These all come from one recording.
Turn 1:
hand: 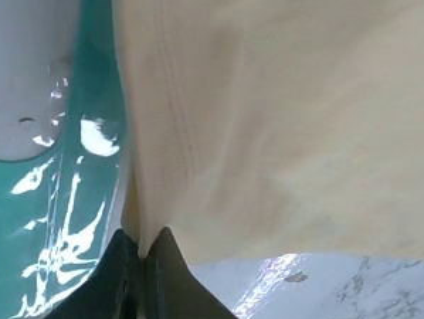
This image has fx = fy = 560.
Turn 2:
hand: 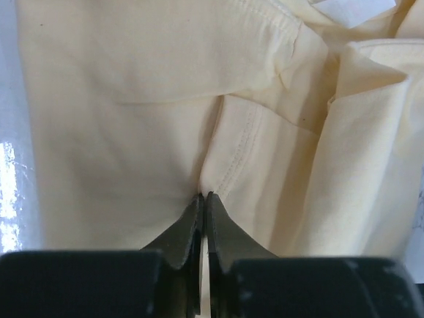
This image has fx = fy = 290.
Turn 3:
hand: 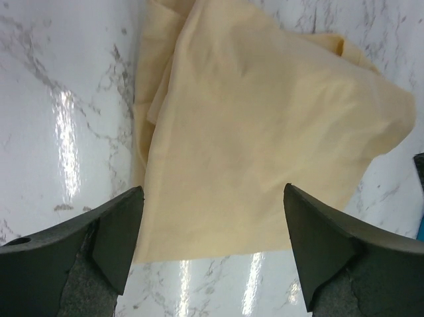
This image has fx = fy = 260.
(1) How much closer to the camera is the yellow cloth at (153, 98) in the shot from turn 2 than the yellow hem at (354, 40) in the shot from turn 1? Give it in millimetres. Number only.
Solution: 52
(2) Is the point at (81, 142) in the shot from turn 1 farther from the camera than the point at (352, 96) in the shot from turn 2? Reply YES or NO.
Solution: YES
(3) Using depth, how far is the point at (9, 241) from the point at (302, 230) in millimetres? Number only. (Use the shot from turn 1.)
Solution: 116
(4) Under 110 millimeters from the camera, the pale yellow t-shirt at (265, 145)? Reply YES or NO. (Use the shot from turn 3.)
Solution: NO
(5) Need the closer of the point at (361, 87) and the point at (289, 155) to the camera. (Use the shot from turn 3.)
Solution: point at (361, 87)
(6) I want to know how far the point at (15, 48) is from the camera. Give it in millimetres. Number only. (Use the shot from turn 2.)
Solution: 106
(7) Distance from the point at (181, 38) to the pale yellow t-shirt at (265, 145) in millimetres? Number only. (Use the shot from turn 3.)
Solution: 122
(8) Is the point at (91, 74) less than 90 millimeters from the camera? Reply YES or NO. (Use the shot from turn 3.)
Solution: NO
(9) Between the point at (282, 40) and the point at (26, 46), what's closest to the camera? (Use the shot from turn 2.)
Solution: point at (26, 46)
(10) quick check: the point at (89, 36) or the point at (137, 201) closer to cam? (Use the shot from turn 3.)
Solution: point at (137, 201)
